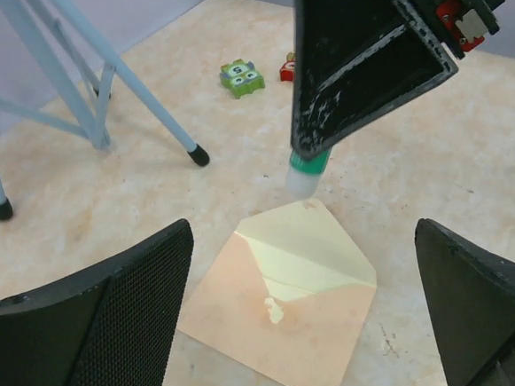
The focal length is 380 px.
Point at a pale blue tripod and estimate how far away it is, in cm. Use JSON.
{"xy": [56, 73], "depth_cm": 41.2}
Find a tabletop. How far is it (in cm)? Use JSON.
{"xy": [472, 145], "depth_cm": 47.4}
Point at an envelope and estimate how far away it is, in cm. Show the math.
Position in the image: (276, 320)
Opposite edges: (250, 367), (330, 213)
Apparent size = sqrt((330 - 250)**2 + (367 - 213)**2) = 174 px
Real size ~ 17.2 cm
Distance from the camera = focal length * real size / apparent size = 380 * 17.2 / 174 = 37.6 cm
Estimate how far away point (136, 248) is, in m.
0.112
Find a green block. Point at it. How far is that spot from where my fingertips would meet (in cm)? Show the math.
Where the fingertips would meet: pixel (304, 229), depth ~ 14.9 cm
Green block: pixel (242, 77), depth ~ 57.2 cm
Forward = object depth - fingertip depth = 57.2 - 14.9 = 42.3 cm
Right of the fingertips ~ -9.2 cm
Down from the fingertips ~ -17.1 cm
Total distance = sqrt(forward**2 + right**2 + down**2) = sqrt(42.3**2 + (-9.2)**2 + (-17.1)**2) = 46.5 cm
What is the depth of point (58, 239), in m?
0.430
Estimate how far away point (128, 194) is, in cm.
46.5
